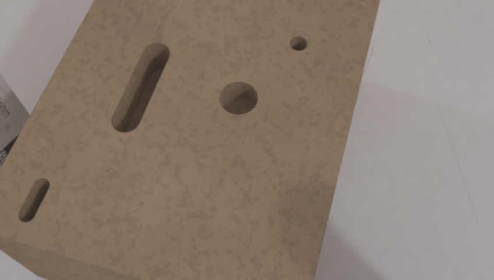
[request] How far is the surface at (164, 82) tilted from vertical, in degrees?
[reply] 90
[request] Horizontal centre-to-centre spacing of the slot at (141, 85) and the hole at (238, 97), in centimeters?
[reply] 4.1
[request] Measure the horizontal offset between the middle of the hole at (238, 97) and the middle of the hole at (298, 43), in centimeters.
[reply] 3.8
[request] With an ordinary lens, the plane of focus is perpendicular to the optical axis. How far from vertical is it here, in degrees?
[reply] 62
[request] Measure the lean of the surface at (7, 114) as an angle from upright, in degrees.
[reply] 0
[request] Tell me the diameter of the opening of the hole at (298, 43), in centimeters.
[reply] 0.8
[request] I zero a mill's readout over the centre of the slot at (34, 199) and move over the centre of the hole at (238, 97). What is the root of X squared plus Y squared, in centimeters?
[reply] 8.9
